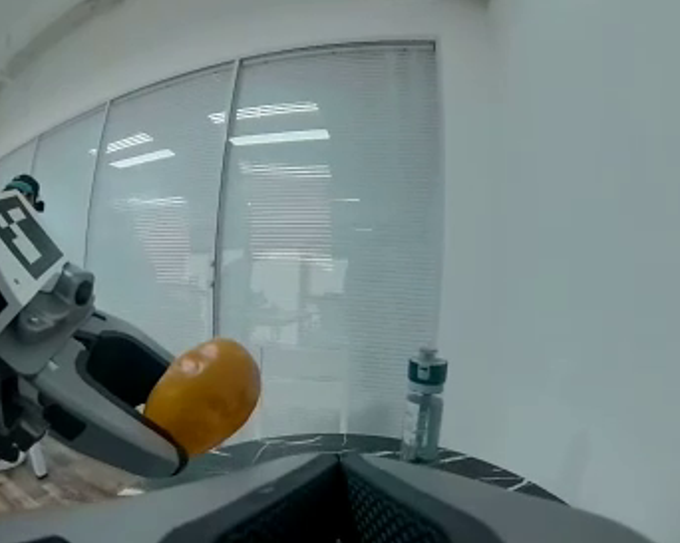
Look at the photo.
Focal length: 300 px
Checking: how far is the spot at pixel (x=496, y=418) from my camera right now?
It's about 103.0 centimetres away.
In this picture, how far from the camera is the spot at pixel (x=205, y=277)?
147.2 centimetres.
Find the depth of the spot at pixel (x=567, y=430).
Approximately 57.3 centimetres.
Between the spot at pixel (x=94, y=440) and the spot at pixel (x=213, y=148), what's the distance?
168.3 centimetres
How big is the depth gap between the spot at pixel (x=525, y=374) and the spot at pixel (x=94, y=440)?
Roughly 75.8 centimetres.
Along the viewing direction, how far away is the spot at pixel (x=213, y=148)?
Roughly 151.7 centimetres from the viewpoint.
